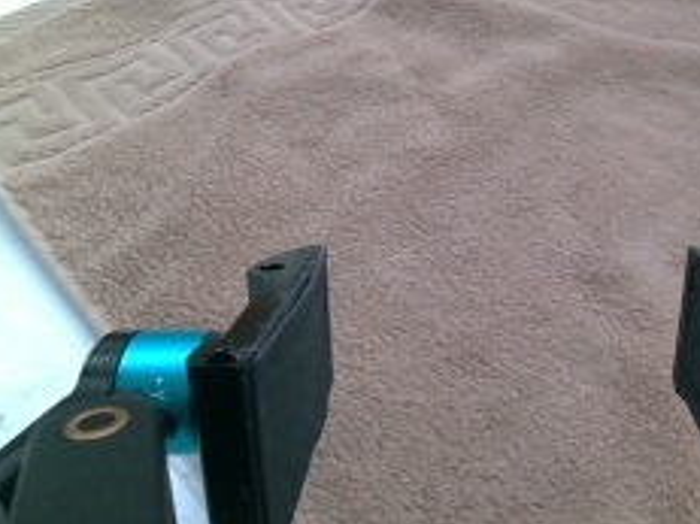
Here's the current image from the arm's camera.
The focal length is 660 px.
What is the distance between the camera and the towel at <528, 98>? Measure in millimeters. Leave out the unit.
275
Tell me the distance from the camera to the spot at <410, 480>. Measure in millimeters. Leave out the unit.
172
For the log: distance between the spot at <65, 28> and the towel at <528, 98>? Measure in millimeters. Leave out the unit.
208
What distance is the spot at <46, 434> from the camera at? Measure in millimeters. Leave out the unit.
70
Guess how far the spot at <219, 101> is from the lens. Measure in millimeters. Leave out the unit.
276
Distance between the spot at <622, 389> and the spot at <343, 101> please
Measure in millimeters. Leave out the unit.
160
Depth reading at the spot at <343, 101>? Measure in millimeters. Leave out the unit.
275
